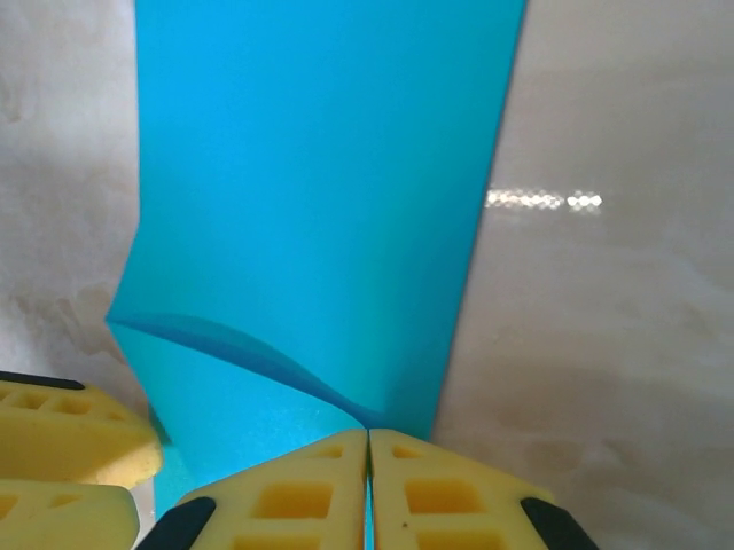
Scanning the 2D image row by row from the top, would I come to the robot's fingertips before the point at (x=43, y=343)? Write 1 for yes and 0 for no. 0
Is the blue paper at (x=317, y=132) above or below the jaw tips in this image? above
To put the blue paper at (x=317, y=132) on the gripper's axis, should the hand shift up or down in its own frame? up
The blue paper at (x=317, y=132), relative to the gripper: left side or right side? left
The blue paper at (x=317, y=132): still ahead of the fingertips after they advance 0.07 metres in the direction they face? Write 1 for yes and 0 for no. 0
